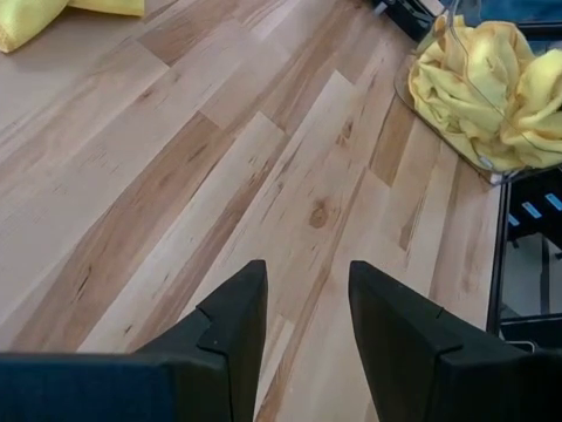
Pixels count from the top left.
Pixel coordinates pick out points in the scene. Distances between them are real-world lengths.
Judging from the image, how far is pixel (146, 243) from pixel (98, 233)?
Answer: approx. 3.4cm
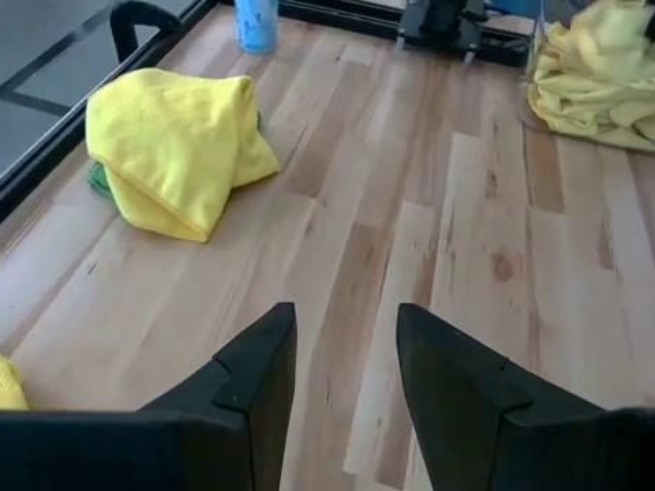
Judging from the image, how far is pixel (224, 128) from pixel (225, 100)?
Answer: approx. 3.4cm
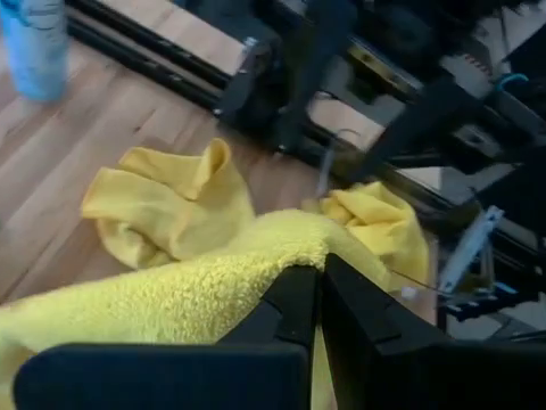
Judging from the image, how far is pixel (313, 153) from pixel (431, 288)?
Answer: approx. 27.6cm
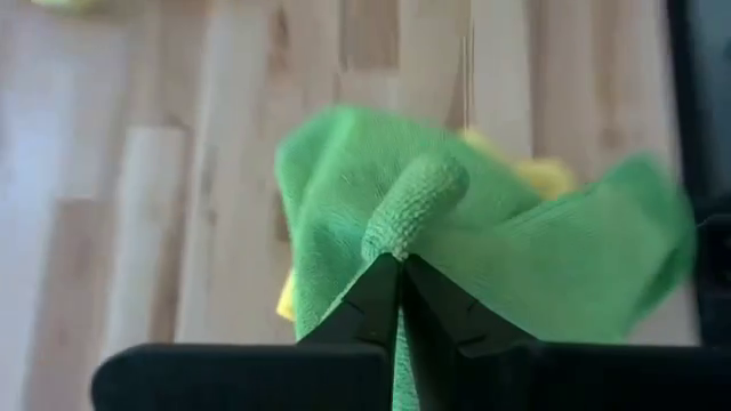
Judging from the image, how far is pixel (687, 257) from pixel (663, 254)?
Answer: approx. 2.1cm
